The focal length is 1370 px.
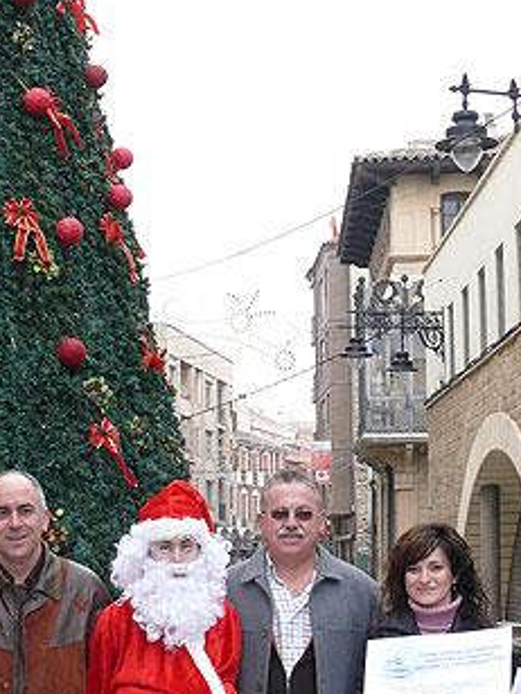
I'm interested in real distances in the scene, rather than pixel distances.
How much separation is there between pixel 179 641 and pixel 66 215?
248 centimetres

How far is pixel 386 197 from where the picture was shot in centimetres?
3516

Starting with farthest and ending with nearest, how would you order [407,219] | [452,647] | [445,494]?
[407,219], [445,494], [452,647]

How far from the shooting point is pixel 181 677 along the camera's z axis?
4.45 m

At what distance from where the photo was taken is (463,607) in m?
4.60

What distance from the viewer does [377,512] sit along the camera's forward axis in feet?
134

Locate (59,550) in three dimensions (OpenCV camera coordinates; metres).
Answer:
(-0.86, 0.87, 5.80)

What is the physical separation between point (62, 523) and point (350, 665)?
5.52ft

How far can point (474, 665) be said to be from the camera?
4.39 m

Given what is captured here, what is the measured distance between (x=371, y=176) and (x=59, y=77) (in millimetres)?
27611

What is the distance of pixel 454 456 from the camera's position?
25.1m

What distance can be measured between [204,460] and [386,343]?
4094 cm

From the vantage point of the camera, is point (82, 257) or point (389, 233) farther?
point (389, 233)

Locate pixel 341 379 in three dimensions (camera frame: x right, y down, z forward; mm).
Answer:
(3152, 1298, 54030)

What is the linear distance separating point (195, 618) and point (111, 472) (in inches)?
70.1

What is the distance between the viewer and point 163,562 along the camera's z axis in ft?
14.9

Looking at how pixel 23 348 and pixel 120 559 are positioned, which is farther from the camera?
pixel 23 348

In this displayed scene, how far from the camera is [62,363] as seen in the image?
6011 millimetres

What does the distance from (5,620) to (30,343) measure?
1769 millimetres

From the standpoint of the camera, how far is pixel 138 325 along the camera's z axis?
648cm

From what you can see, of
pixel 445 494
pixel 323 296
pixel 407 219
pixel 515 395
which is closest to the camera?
pixel 515 395

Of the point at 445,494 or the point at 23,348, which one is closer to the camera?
the point at 23,348

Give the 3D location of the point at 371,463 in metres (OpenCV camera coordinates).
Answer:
(3.04, 3.20, 37.95)
